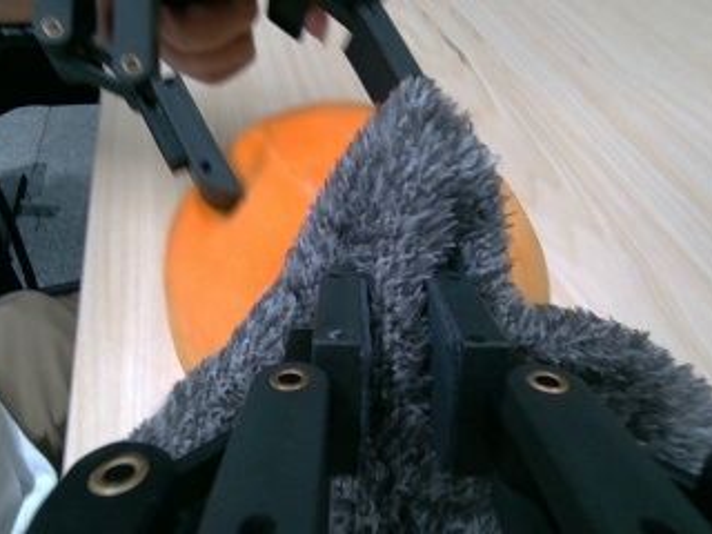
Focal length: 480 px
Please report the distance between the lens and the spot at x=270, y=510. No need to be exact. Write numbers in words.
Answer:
forty-seven millimetres
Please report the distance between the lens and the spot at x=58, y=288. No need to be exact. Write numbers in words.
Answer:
four hundred sixty-three millimetres
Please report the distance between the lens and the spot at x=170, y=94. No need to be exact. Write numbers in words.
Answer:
one hundred thirty-five millimetres
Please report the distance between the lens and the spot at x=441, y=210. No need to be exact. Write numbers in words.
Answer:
ninety-two millimetres
